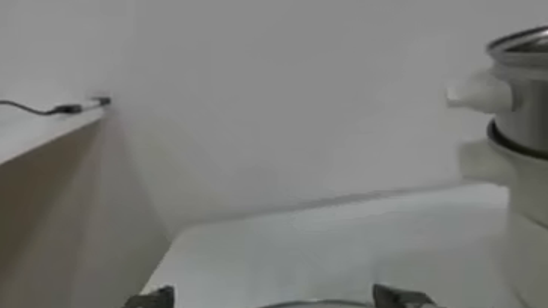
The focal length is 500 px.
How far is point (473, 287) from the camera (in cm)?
46.3
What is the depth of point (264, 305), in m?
0.515
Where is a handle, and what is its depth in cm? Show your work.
Location: (483, 92)
Edge pixels: (453, 86), (512, 97)
Size in pixels = √((512 - 453)² + (97 - 86)²) = 60 px
Physical size ≈ 4.6 cm
Distance from the camera = focal length × physical size / size in pixels = 500 × 4.6 / 60 = 38.3 cm
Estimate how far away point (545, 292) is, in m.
0.371
